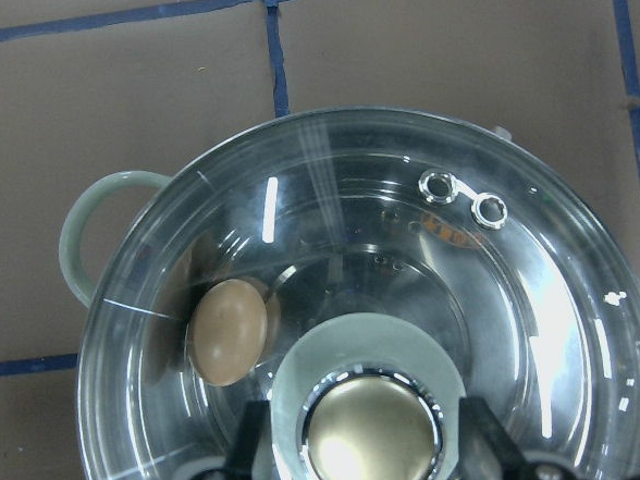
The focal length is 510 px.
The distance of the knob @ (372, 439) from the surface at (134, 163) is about 27.9 cm.
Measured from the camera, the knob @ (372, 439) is 15.0 cm away.
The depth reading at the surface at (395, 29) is 35.4 cm.
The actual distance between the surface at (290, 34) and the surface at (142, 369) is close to 24.8 cm.
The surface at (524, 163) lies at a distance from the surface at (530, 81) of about 17.2 cm.
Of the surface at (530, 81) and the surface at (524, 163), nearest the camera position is the surface at (524, 163).
